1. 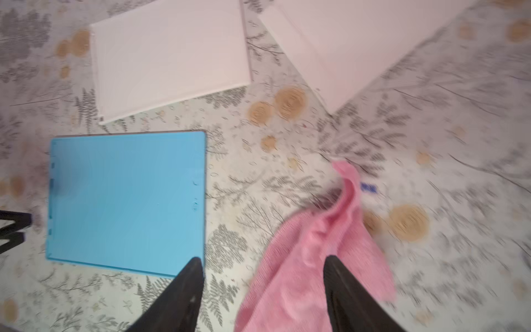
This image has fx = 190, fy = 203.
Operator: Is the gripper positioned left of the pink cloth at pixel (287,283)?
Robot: Yes.
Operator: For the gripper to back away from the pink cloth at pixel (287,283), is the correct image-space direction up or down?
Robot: up
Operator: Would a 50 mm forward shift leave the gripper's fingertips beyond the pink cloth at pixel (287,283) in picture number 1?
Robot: No.
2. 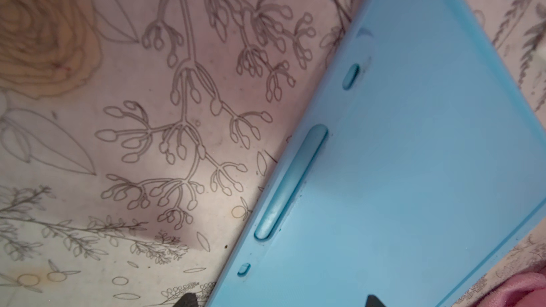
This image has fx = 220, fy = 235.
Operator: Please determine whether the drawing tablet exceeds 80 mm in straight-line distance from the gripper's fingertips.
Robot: Yes.
